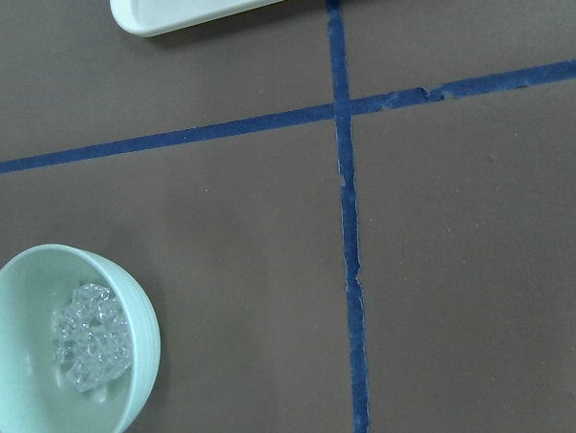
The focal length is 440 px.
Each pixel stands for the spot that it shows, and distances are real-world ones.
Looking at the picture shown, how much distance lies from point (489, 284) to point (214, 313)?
17.2 centimetres

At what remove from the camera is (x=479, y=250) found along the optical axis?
24.3 centimetres

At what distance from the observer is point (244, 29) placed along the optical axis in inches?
11.92

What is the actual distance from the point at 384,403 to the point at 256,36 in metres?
0.246

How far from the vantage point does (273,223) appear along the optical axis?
11.30 inches

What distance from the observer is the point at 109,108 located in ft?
1.119

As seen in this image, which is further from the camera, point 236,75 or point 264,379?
point 236,75

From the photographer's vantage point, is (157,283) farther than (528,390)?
Yes

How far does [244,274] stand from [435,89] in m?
0.164

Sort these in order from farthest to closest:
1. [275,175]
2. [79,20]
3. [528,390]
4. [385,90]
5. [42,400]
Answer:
[79,20] → [42,400] → [275,175] → [385,90] → [528,390]

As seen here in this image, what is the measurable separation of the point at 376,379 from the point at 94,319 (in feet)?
0.656

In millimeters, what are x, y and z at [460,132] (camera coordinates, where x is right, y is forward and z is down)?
(97, 250, -47)

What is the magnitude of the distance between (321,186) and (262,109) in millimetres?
67

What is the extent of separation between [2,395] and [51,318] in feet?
0.188

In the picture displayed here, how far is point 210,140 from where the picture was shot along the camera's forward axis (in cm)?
30.7

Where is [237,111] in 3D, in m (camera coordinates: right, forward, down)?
(-0.035, 0.301, -0.072)

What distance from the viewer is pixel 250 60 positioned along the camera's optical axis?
0.300 meters

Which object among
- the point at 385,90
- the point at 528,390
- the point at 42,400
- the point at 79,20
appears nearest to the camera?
the point at 528,390

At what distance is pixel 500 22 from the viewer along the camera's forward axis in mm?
246

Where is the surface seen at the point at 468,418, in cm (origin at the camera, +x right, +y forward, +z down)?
(9.8, 24.0, 10.9)

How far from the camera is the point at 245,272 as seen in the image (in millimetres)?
292

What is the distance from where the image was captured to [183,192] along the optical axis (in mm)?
313

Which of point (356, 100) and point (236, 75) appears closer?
point (356, 100)
